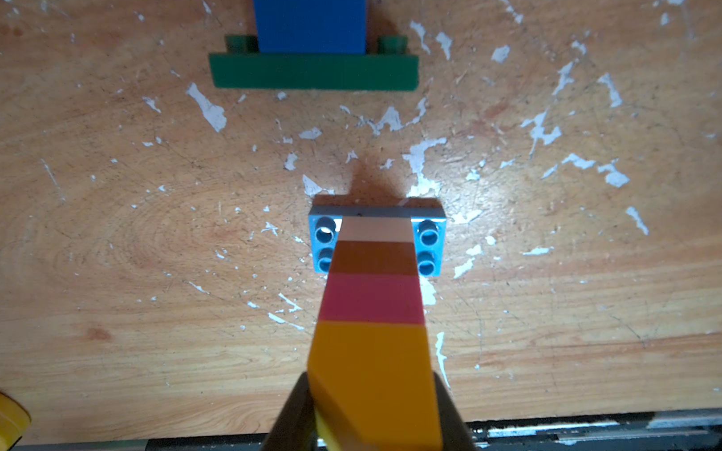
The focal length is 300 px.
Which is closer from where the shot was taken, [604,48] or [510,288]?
[604,48]

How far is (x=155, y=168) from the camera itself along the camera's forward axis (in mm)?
140

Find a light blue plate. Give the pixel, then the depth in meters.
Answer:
(429, 244), 0.136 meters

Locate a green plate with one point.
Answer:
(312, 71)

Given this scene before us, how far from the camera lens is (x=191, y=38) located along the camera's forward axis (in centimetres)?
11.3

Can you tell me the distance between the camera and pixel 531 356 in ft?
0.603

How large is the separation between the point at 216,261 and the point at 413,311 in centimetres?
12.0

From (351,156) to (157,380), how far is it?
0.693 ft

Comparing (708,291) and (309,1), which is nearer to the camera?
(309,1)

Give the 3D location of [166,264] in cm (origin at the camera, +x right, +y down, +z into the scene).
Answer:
(-10.7, 2.0, 16.7)

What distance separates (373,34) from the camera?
108 mm

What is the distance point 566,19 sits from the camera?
0.103 meters

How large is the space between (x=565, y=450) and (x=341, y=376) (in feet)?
0.864

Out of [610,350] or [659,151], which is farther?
[610,350]

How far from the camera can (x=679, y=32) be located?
102 millimetres

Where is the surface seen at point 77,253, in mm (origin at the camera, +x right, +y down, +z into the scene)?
(-156, 14, 167)

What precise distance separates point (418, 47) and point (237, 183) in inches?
3.78

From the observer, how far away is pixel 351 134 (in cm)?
12.7

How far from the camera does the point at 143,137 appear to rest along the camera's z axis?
0.133m
